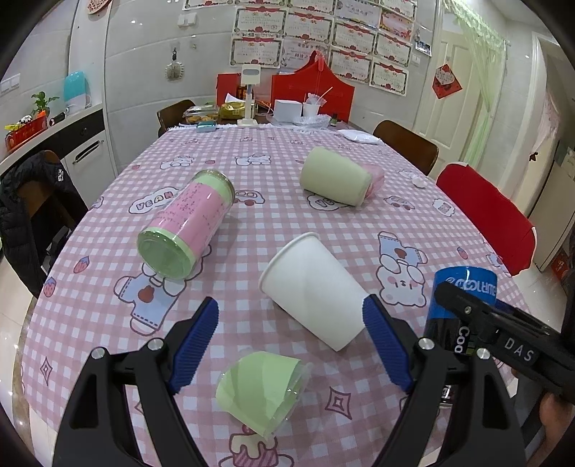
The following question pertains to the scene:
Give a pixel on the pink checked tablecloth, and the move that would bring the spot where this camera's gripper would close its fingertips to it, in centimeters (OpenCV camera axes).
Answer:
(272, 172), offset (-3.2, -16.7, 28.9)

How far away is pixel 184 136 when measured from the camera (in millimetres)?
567

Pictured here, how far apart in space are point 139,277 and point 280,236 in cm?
18.0

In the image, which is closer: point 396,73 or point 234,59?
point 234,59

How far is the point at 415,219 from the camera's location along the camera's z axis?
36.0 centimetres

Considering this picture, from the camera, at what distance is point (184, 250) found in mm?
180

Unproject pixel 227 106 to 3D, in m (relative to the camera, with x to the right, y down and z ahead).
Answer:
(-0.240, -0.518, 0.721)

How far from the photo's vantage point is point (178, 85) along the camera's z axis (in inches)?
35.10

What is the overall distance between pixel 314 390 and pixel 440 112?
2470 millimetres

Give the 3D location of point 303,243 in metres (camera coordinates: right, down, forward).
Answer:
(0.011, 0.002, 0.175)

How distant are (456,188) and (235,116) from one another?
843mm

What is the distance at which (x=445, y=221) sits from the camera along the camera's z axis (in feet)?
1.241

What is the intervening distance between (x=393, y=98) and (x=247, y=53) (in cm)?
92.3

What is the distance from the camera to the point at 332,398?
14.3 cm

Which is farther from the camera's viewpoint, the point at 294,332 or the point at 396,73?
the point at 396,73

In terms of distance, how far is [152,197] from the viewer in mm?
318

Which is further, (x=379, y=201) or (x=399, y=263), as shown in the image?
(x=379, y=201)

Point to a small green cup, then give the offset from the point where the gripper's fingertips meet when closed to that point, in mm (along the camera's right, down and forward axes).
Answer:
(262, 391), offset (-14, 48, -30)

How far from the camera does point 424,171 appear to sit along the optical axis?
70.4 cm

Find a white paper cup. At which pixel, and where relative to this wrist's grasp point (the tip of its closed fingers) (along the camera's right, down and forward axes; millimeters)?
(312, 287), offset (17, 0, 31)
